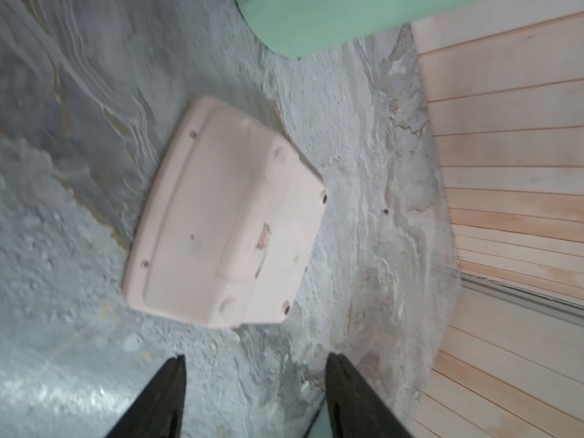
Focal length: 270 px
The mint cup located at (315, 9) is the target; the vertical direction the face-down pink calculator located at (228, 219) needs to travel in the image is up.
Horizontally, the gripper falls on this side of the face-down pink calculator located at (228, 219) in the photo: right
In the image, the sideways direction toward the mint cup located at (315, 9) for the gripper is right.
